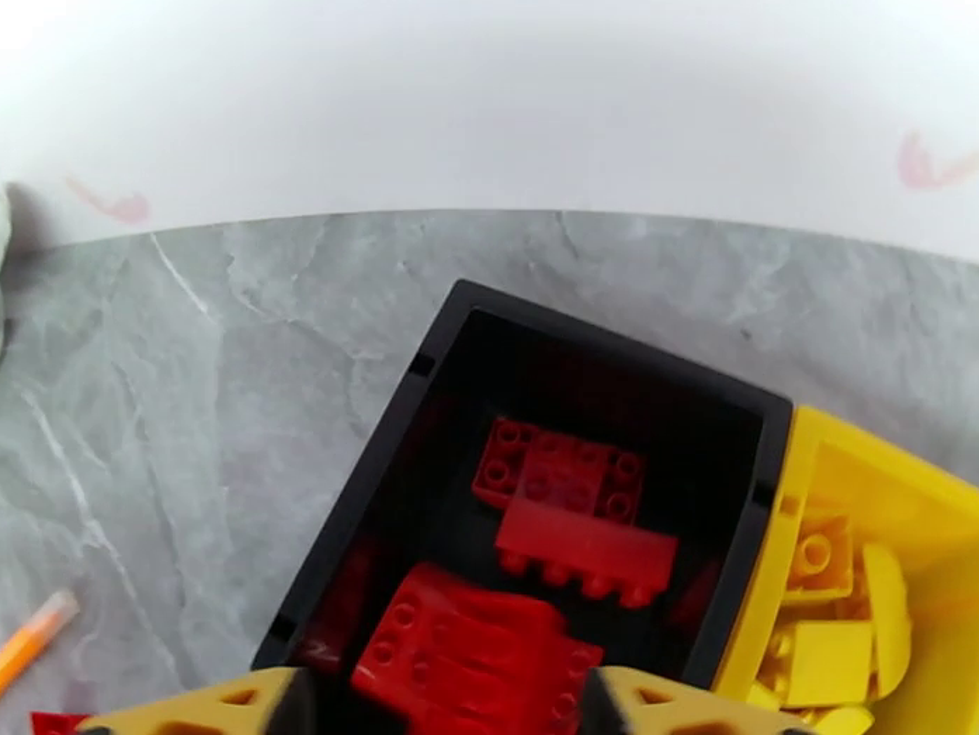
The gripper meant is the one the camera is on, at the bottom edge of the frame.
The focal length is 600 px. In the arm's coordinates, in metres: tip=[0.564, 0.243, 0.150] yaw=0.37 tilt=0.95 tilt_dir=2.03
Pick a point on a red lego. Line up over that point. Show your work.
Red lego: pixel (482, 669)
Going straight down, the gripper lands at: (484, 686)
Offset right in the picture ≈ -0.001 m
Offset up in the picture ≈ 0.006 m
Picture right, in the arm's axes = (cos(yaw), sin(yaw)) = (cos(0.37), sin(0.37)) = (0.932, 0.362)
Picture up, in the arm's axes = (-sin(yaw), cos(yaw)) = (-0.362, 0.932)
Move = offset right × picture right + offset up × picture up = -0.001 × (0.932, 0.362) + 0.006 × (-0.362, 0.932) = (-0.003, 0.005) m
Target = tip + move = (0.564, 0.243) + (-0.003, 0.005) = (0.561, 0.248) m
Distance to move = √((-0.003)² + 0.005²) = 0.006 m
Lined up before moving (within 0.02 m)? 0.006 < 0.02, so yes
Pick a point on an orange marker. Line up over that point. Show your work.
Orange marker: pixel (37, 633)
Going straight down, the gripper lands at: (484, 686)
Offset right in the picture ≈ -0.225 m
Offset up in the picture ≈ 0.003 m
Picture right, in the arm's axes = (cos(yaw), sin(yaw)) = (cos(0.37), sin(0.37)) = (0.932, 0.362)
Picture up, in the arm's axes = (-sin(yaw), cos(yaw)) = (-0.362, 0.932)
Move = offset right × picture right + offset up × picture up = -0.225 × (0.932, 0.362) + 0.003 × (-0.362, 0.932) = (-0.211, -0.079) m
Target = tip + move = (0.564, 0.243) + (-0.211, -0.079) = (0.353, 0.164) m
Distance to move = √((-0.211)² + (-0.079)²) = 0.225 m
Lined up before moving (within 0.02 m)? 0.225 ≥ 0.02, so no
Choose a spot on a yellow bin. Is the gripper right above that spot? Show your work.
Yellow bin: pixel (908, 506)
Going straight down, the gripper lands at: (484, 686)
Offset right in the picture ≈ 0.155 m
Offset up in the picture ≈ 0.038 m
Picture right, in the arm's axes = (cos(yaw), sin(yaw)) = (cos(0.37), sin(0.37)) = (0.932, 0.362)
Picture up, in the arm's axes = (-sin(yaw), cos(yaw)) = (-0.362, 0.932)
Move = offset right × picture right + offset up × picture up = 0.155 × (0.932, 0.362) + 0.038 × (-0.362, 0.932) = (0.131, 0.092) m
Target = tip + move = (0.564, 0.243) + (0.131, 0.092) = (0.695, 0.335) m
Distance to move = √(0.131² + 0.092²) = 0.160 m
Lined up (within 0.02 m)? 0.160 ≥ 0.02, so no
